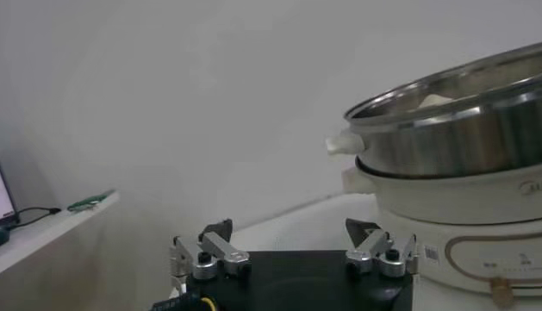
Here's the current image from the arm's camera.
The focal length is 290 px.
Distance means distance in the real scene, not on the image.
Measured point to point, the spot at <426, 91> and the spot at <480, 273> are 309 millimeters apart.
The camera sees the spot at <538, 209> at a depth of 250 millimeters.
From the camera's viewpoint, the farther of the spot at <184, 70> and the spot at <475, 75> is the spot at <184, 70>.
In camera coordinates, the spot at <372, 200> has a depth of 624 millimeters.
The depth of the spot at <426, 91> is 484 millimeters.
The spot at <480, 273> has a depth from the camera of 283 millimeters.
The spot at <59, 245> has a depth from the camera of 776 millimeters.
